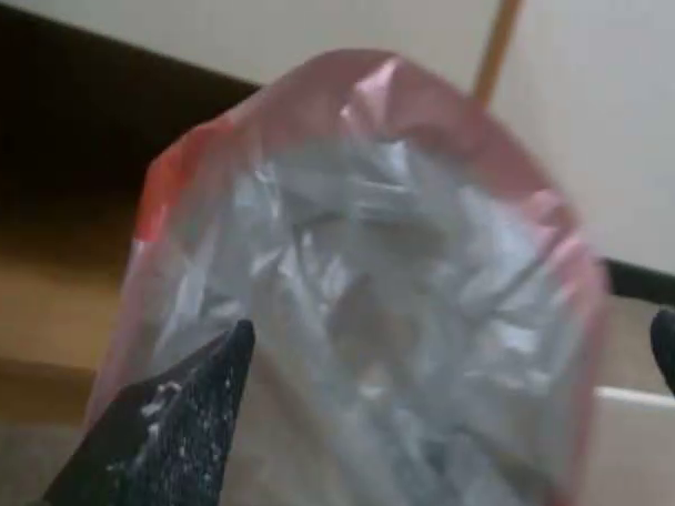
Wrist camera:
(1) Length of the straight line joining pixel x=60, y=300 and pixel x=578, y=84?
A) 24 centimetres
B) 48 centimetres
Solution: B
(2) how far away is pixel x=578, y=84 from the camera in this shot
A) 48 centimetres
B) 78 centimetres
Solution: A
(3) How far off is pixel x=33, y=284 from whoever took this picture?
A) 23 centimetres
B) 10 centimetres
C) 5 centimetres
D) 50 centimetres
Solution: D
